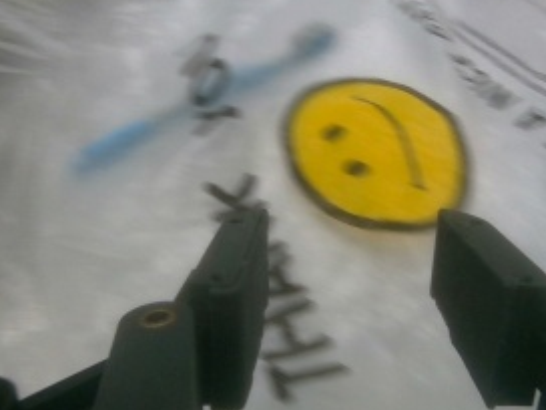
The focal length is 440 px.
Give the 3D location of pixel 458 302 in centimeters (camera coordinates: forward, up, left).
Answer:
(8.6, -2.0, -3.8)

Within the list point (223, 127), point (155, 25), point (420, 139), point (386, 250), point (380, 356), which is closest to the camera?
point (380, 356)

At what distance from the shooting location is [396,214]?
20.6 centimetres

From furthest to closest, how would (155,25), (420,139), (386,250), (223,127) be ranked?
(155,25) > (223,127) > (420,139) > (386,250)

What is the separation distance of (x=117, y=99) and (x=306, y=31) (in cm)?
13.3

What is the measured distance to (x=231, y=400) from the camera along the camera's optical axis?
7.5 cm

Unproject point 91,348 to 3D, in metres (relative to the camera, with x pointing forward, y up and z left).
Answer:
(0.191, -0.061, 0.076)

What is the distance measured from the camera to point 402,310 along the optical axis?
0.18m

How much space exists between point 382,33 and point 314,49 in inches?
1.93

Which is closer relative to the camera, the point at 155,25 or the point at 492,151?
the point at 492,151

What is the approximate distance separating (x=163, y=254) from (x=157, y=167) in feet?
0.18

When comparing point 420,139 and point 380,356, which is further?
point 420,139

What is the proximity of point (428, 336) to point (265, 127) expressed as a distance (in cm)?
14.4

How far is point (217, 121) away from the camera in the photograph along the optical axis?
0.857 ft

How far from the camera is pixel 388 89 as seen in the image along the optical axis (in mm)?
255

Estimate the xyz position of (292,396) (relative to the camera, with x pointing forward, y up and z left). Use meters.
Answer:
(0.170, -0.075, -0.008)

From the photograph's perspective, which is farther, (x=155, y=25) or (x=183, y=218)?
(x=155, y=25)

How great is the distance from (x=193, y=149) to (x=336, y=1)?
0.17 metres

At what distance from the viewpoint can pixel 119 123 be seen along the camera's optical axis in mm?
270

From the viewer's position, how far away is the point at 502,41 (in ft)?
0.89

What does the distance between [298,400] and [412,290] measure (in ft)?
0.22

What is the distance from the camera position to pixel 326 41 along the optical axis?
0.29 m

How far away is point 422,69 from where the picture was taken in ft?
0.88
